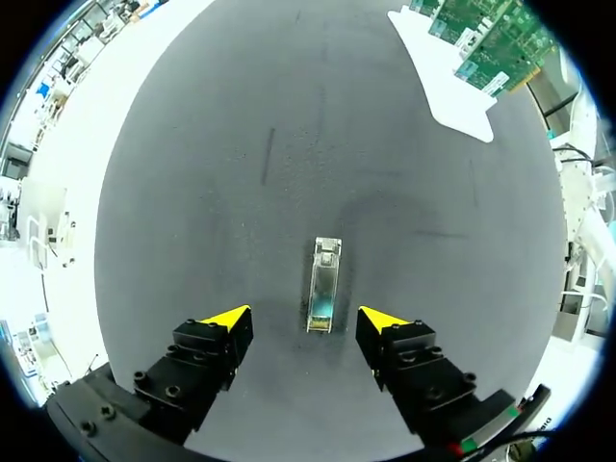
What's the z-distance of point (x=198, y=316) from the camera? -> 11.8 cm
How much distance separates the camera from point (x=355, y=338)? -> 11.3 cm
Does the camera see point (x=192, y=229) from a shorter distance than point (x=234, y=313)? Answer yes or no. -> no
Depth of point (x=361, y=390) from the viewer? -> 11.5 cm
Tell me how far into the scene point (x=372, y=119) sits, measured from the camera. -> 12.7 cm
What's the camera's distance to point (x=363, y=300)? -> 12.0 cm
